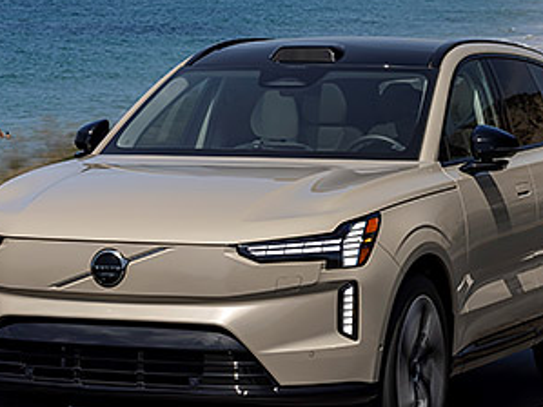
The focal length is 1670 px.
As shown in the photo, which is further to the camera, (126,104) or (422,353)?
(126,104)

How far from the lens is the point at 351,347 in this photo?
6062 millimetres

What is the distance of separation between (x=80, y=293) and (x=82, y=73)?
56.4 m

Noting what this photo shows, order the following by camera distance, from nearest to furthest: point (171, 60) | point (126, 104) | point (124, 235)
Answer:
point (124, 235)
point (126, 104)
point (171, 60)

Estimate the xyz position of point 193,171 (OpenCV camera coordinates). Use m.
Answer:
(-0.32, -0.13, 6.79)

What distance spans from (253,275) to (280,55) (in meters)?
2.06

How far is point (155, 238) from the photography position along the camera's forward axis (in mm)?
5950

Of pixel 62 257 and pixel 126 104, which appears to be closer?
pixel 62 257

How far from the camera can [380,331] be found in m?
6.17

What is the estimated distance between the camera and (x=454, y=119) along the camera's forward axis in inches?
296

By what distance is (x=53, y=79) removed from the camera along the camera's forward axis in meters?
59.6

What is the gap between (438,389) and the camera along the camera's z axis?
683 cm

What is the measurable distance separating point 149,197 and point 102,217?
0.26 m

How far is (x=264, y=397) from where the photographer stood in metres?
5.93

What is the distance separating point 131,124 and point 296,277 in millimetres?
2068

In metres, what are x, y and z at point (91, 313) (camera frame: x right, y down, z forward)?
(-0.64, 0.39, 5.95)

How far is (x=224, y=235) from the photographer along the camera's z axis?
5936 mm

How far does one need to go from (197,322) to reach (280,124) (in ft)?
5.87

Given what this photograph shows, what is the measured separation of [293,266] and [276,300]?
0.14 meters

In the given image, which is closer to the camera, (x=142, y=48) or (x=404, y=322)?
(x=404, y=322)

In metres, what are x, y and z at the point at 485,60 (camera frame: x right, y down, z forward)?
(1.04, -0.69, 8.13)

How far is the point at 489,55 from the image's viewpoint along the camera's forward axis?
820 cm

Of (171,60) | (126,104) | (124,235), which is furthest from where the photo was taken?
(171,60)
